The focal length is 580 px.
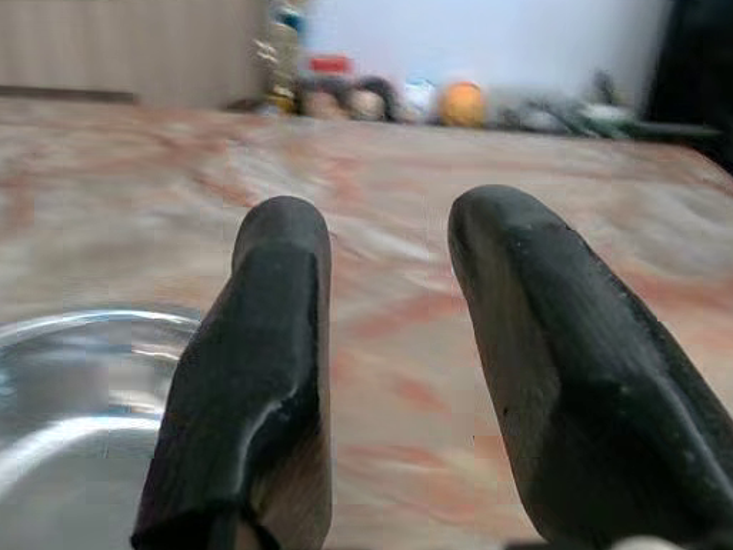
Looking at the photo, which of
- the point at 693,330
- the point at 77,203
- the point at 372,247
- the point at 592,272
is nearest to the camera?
the point at 592,272

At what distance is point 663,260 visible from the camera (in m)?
0.478

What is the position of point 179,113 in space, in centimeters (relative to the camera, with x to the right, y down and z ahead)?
(-29.5, -25.4, 88.5)

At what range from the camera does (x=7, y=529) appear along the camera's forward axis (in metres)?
0.202

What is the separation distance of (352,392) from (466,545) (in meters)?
0.097

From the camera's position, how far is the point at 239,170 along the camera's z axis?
642 millimetres

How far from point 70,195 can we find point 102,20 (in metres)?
0.443

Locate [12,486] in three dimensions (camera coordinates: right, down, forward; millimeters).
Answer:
(-132, 79, 211)

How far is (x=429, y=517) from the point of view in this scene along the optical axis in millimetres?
227

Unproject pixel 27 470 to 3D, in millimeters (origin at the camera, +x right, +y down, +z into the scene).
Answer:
(-128, 74, 215)

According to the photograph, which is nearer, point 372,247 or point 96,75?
point 372,247

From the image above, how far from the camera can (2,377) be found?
0.719ft

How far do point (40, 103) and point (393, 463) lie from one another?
3.175ft

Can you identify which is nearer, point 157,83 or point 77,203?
point 77,203

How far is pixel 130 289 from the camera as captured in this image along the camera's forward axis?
38.3 centimetres

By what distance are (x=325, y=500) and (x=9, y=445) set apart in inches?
7.17

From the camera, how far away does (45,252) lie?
43.2cm

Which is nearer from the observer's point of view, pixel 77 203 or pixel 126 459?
pixel 126 459

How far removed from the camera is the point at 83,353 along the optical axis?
231 millimetres

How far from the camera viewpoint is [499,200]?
98mm

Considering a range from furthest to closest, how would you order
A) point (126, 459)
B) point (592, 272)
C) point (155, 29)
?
1. point (155, 29)
2. point (126, 459)
3. point (592, 272)

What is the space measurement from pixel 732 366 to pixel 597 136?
685mm

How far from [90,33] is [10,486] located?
2.796ft
